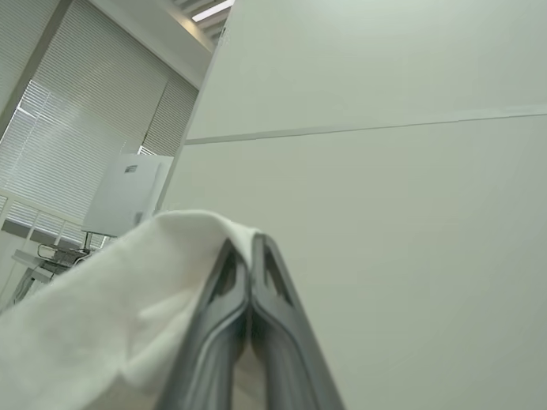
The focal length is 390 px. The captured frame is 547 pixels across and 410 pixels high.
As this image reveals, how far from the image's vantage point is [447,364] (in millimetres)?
459

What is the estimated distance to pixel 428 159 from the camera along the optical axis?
576mm

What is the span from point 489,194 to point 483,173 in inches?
1.25

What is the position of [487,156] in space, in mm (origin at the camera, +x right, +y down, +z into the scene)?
(288, -66, 538)

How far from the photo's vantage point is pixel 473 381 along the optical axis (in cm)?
45.0

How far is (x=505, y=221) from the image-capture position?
1.632 feet

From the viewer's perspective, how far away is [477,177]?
53.3 centimetres

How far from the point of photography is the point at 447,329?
1.557 ft

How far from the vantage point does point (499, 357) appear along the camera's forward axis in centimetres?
46.2

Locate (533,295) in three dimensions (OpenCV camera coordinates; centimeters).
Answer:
(30.4, 10.5, 45.6)

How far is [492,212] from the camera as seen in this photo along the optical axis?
0.508m

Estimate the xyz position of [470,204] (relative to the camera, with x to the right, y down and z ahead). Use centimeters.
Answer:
(26.1, -0.1, 52.5)

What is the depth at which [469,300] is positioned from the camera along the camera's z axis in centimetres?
48.1
